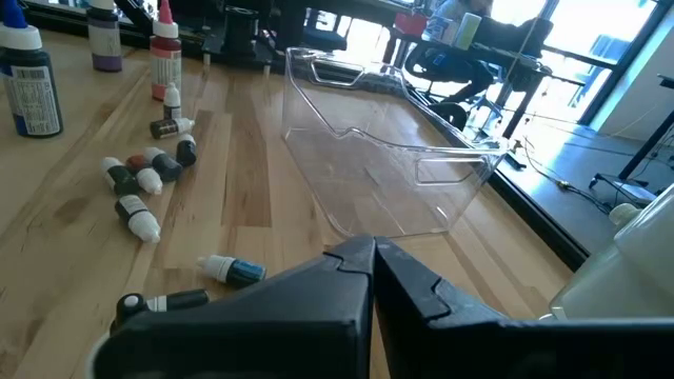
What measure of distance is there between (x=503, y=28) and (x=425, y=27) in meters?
0.608

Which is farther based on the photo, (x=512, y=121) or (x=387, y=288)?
(x=512, y=121)

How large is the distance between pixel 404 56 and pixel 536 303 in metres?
2.833

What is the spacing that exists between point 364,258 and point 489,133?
3.598 meters

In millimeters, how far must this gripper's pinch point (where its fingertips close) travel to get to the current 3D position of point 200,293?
150

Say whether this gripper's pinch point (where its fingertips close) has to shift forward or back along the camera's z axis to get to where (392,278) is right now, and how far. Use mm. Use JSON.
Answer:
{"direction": "back", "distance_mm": 32}

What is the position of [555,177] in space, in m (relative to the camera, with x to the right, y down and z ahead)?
(1.753, -0.097, 2.801)

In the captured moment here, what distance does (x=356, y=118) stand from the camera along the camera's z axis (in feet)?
1.901

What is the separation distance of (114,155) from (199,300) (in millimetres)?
207

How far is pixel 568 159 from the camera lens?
3.251 metres

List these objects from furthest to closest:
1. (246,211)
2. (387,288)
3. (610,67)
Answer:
(610,67)
(246,211)
(387,288)

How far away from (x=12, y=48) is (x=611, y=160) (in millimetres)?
4491

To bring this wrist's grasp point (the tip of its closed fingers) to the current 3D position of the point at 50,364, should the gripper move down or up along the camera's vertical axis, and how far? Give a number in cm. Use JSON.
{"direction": "down", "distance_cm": 7.1}

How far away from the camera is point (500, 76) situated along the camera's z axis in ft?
9.235

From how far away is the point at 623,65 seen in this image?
3887 mm

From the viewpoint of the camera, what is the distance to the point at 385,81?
0.745 metres

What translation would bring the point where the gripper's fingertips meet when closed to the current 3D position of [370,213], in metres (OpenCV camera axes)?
(0.015, 0.004, 0.215)

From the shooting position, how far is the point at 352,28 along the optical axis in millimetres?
3020

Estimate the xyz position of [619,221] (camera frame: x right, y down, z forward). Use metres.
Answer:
(0.195, 0.023, 0.238)

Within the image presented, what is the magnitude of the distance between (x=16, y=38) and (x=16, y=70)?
0.085ft

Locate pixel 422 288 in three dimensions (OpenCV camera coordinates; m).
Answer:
(0.016, 0.020, 0.069)

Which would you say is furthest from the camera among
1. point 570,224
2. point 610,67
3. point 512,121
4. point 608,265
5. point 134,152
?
point 610,67

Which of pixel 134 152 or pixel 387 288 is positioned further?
pixel 134 152

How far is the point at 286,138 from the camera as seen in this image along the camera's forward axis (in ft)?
1.466

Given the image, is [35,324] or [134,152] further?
[134,152]

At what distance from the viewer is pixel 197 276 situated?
0.239 meters

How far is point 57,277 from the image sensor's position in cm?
21.2
